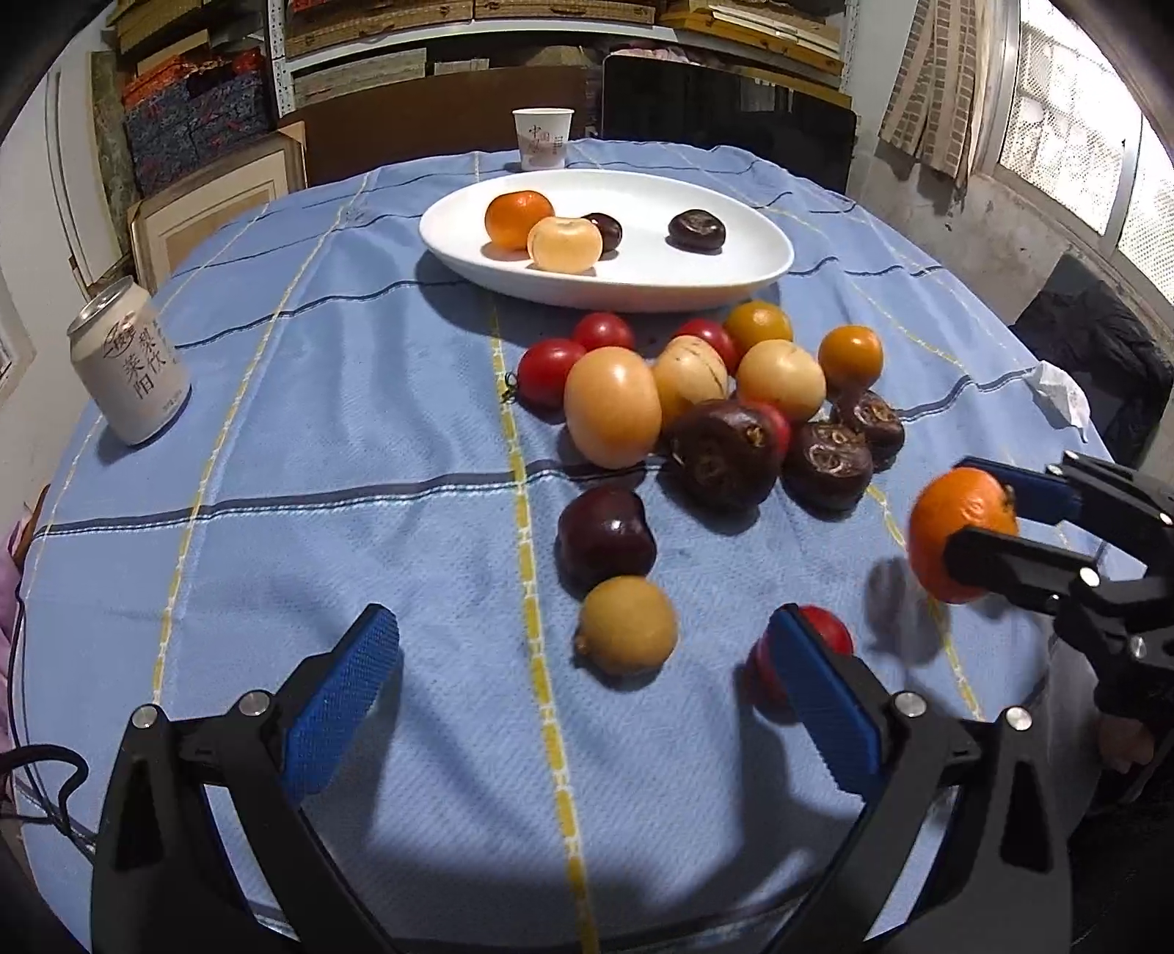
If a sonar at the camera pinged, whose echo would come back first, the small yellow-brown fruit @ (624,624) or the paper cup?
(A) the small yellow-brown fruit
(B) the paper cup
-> A
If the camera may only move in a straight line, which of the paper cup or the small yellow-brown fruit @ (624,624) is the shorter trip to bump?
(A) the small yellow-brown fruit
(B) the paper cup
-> A
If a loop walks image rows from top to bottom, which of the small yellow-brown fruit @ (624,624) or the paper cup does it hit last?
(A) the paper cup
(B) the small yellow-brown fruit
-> B
